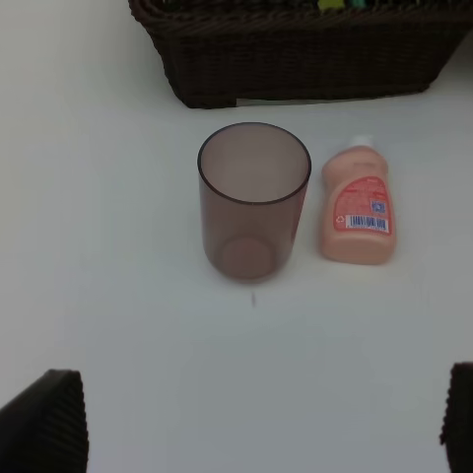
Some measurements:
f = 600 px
the pink bottle sideways correction - 75 mm to the right
the mauve cup camera distance - 375 mm
